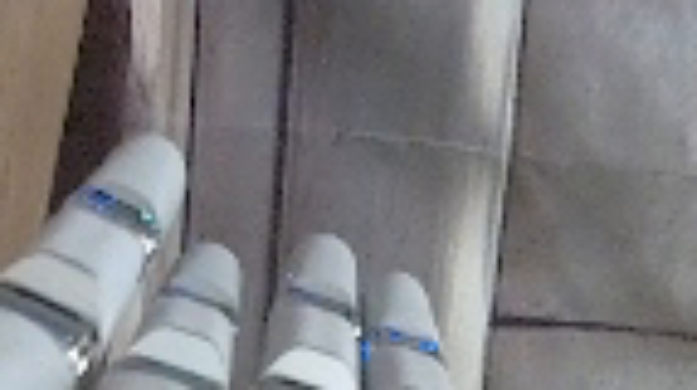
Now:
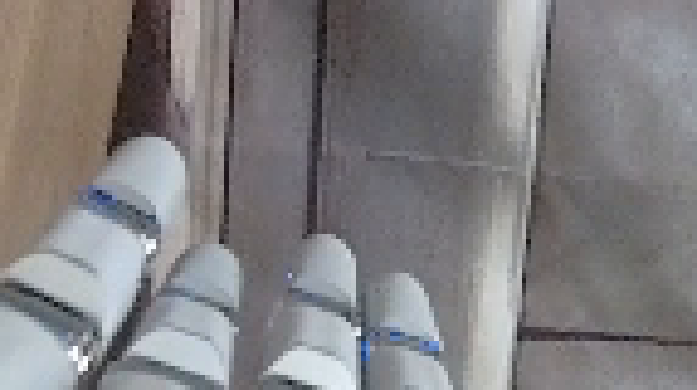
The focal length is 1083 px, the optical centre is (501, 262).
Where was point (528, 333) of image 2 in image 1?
[502, 322]
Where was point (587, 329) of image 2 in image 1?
[562, 317]
